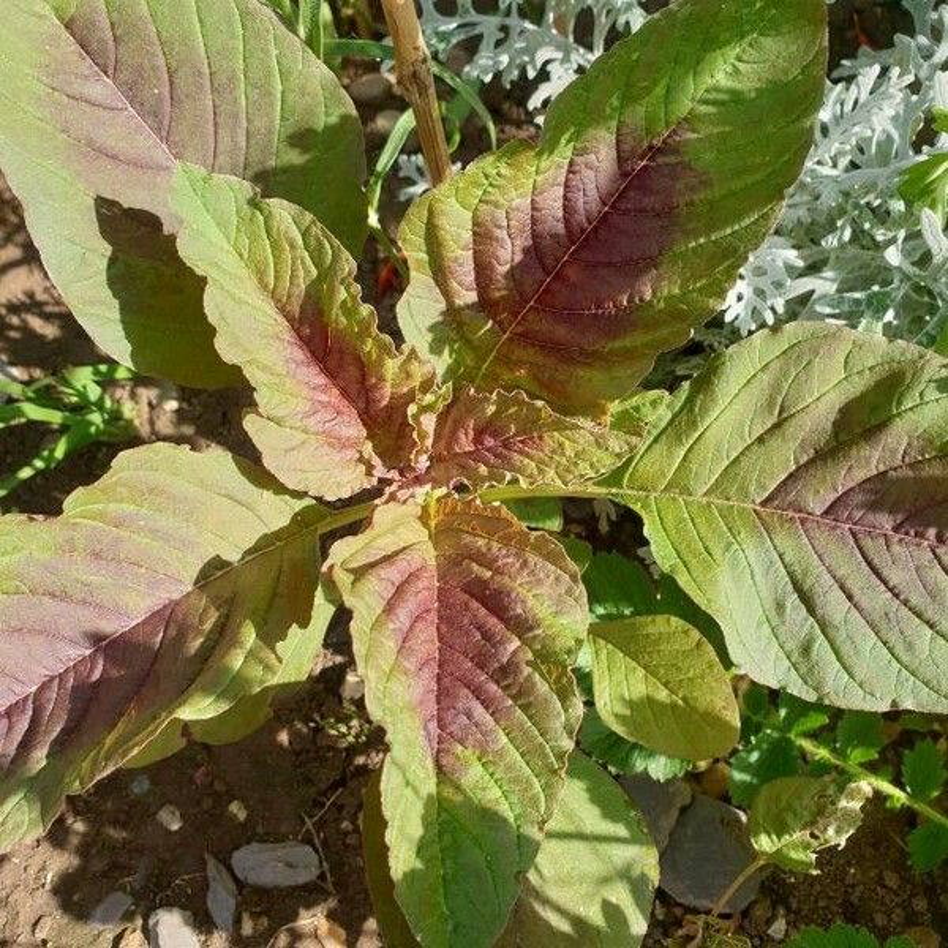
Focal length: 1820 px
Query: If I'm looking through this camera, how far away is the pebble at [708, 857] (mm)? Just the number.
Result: 676
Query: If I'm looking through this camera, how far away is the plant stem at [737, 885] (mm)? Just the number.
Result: 640
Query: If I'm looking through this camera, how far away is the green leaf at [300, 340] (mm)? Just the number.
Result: 504
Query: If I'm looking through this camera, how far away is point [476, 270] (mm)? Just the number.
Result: 521
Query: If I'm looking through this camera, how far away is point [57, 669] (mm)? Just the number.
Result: 498
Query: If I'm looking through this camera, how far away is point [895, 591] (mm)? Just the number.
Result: 510
